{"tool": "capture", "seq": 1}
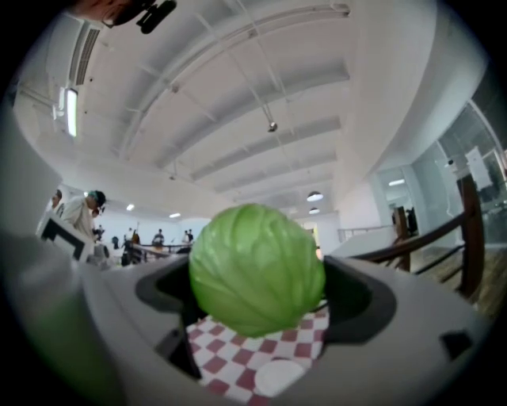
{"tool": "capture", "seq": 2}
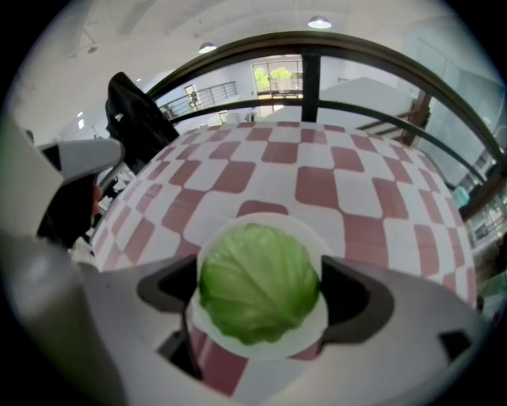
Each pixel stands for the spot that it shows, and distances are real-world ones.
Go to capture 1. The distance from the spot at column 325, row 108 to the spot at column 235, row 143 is 2.52 meters.
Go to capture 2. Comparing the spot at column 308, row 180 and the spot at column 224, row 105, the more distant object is the spot at column 224, row 105.
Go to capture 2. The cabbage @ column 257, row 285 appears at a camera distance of 0.07 meters.
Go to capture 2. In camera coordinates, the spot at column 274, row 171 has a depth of 0.21 meters.
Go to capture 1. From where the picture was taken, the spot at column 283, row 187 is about 5.90 meters away.
